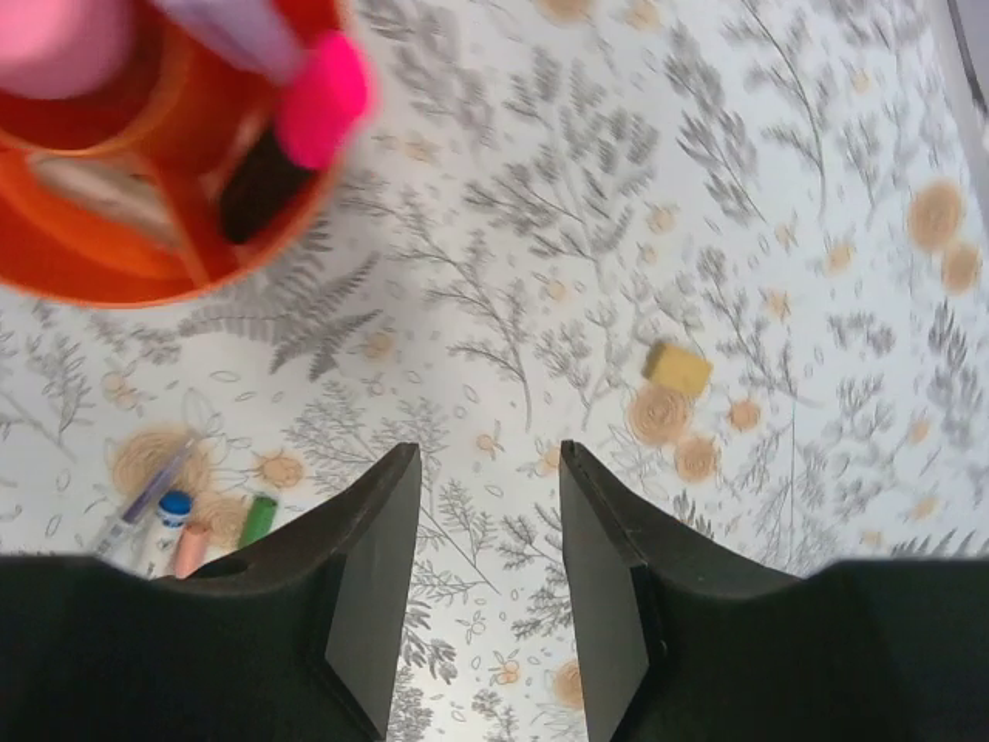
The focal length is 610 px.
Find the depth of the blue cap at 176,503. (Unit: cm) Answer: 29.3 cm.
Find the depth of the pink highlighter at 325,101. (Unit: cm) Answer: 16.4 cm.
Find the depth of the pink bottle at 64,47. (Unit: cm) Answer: 12.9 cm.
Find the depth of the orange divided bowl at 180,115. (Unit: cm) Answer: 17.6 cm.
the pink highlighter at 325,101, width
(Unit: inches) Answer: I'd estimate 0.8 in.
